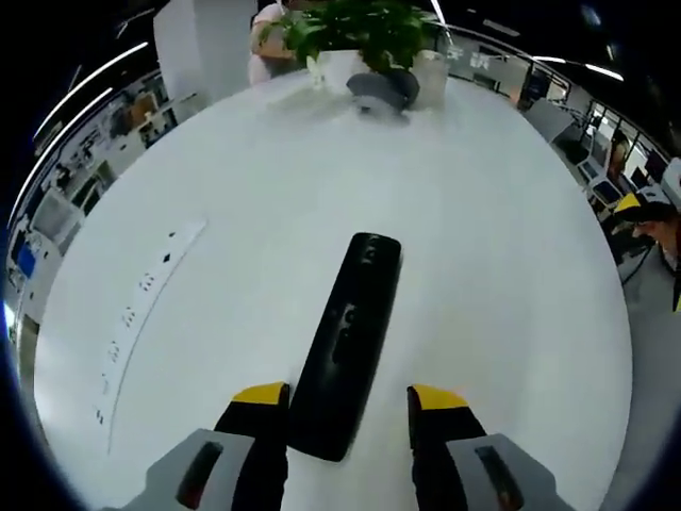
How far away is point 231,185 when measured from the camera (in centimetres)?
23.4

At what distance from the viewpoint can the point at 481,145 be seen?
302 mm

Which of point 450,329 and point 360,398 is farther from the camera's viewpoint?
point 450,329

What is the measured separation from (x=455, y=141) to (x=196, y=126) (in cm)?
63.8

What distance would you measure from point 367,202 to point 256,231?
0.359 feet

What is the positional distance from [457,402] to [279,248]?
0.556 feet

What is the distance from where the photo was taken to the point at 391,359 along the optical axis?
0.139 metres

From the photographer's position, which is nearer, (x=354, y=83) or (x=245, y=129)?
(x=354, y=83)

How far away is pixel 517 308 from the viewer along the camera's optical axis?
0.155 m

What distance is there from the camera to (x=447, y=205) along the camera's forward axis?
0.697 feet

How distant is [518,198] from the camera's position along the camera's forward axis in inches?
9.08

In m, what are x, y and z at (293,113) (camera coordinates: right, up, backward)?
(-0.119, 0.321, -0.357)

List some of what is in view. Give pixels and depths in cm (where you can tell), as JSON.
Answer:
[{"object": "remote control", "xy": [349, 343], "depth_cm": 12.8}, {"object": "potted plant", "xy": [367, 37]}, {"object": "white worktop", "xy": [500, 277], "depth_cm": 17.0}]

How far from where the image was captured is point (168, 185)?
254 millimetres

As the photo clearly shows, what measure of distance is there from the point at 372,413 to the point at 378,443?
0.070 feet

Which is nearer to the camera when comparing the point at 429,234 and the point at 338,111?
the point at 429,234

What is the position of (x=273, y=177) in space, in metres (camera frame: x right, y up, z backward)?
(-0.093, 0.113, -0.237)

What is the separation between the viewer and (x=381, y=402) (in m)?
0.125
